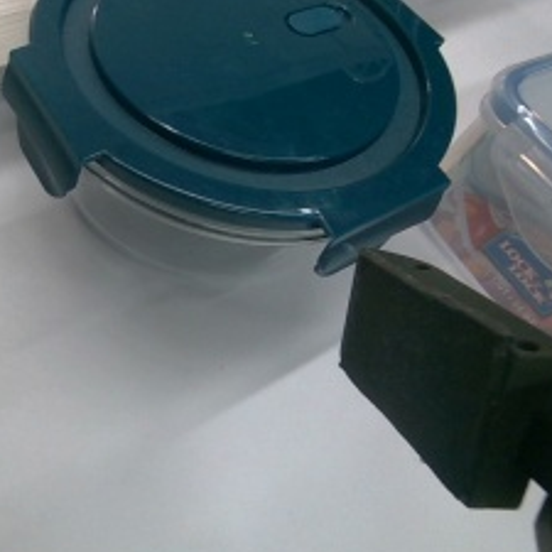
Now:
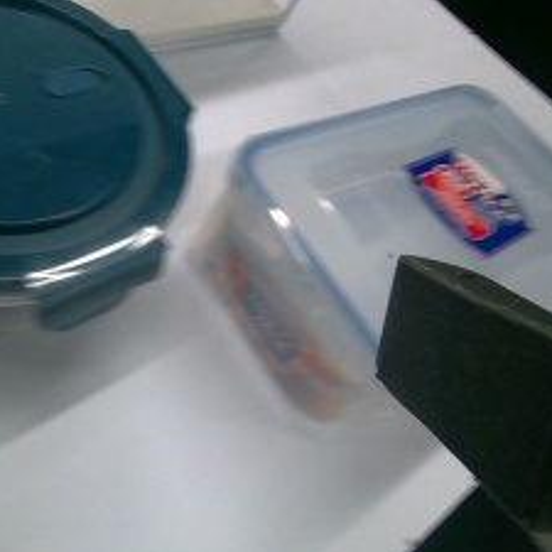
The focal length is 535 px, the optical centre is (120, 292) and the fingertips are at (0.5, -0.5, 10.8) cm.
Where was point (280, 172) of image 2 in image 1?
out of view
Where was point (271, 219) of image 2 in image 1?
[548, 152]
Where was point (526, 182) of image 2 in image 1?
out of view
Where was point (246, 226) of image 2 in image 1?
[508, 164]
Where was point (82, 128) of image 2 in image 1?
[336, 65]
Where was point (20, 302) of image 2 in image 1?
[306, 241]
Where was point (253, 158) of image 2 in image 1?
[521, 86]
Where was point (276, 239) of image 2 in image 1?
out of view
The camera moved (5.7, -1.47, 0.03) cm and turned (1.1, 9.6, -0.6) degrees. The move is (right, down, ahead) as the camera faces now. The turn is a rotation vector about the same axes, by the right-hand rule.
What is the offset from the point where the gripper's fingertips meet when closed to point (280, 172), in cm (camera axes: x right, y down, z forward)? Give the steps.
In image 1: out of view, so can't triangulate
Depth by eye ≈ 21.0 cm
Right of the camera = (x - centre x) * depth / focal length = (280 - 120) * 21.0 / 535 = 6.3 cm
Down from the camera = (y - centre y) * depth / focal length = (172 - 292) * 21.0 / 535 = -4.7 cm
Offset = (right, down, depth) - fingertips = (6.3, -4.7, 21.0) - (0.5, -0.5, 10.8) = (5.8, -4.2, 10.2) cm
Is that point where the fingertips would close? no
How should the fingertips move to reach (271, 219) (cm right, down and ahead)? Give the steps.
In image 1: (548, 152)
Lens distortion: small
Without the rotation = (548, 152) rotated by (-1.1, -9.6, 0.6) degrees = (417, 181)
Shift in x = 417 - 271 = 146 px
Pixels from centre = 417 - 120 = 297 px
Depth = (focal length * move right - pixels from centre * move ahead) / shift = (535 * 5.7 - 297 * 0.03) / 146 = (3049.5 - 8.91) / 146 = 3040.59 / 146 = 20.8 cm
Right of the camera = (x - centre x) * depth / focal length = (271 - 120) * 20.8 / 535 = 5.9 cm
Down from the camera = (y - centre y) * depth / focal length = (219 - 292) * 20.8 / 535 = -2.8 cm
Offset = (right, down, depth) - fingertips = (5.9, -2.8, 20.8) - (0.5, -0.5, 10.8) = (5.4, -2.3, 10.0) cm
Is that point where the fingertips would close? no
